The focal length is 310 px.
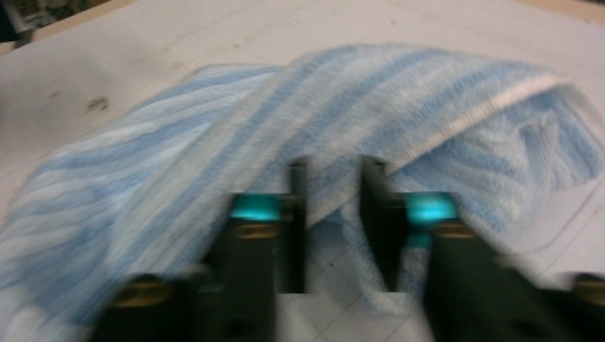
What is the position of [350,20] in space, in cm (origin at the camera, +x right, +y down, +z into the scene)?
(4.5, -14.0, 28.8)

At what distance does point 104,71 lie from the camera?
0.930 ft

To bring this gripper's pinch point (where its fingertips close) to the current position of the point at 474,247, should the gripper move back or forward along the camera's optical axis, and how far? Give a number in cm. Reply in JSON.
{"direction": "back", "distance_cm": 4.8}

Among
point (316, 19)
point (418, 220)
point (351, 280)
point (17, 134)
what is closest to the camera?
point (418, 220)

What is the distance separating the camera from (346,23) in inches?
11.28

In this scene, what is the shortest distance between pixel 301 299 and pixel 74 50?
1.136 feet

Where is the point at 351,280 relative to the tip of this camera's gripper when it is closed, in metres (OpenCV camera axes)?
(0.014, 0.044, 0.029)

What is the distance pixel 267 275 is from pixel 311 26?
0.281 metres

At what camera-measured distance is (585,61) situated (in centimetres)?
21.4

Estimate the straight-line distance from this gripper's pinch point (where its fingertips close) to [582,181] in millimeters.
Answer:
140

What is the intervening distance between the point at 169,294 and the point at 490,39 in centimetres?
28.7

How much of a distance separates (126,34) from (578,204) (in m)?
0.401

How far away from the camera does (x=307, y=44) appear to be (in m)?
0.271

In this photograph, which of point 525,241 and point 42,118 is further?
point 42,118

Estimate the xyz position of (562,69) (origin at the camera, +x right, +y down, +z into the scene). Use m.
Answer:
(0.180, -0.070, 0.213)

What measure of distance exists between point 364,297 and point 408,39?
214 mm

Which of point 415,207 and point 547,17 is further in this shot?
point 547,17

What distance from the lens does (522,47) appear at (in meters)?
0.233

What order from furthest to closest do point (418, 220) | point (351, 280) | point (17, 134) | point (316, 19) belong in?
point (316, 19) > point (17, 134) > point (351, 280) > point (418, 220)

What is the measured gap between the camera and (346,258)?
0.148 metres

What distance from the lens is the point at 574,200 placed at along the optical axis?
0.153 metres

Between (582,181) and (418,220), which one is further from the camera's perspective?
(582,181)

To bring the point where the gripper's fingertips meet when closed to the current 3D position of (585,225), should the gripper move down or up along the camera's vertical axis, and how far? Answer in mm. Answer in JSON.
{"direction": "down", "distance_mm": 19}

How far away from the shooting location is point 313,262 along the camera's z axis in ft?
0.489

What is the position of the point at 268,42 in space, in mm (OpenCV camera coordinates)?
(-30, -117, 281)

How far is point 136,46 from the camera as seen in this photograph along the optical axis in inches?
12.11

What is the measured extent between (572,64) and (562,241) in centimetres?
14.6
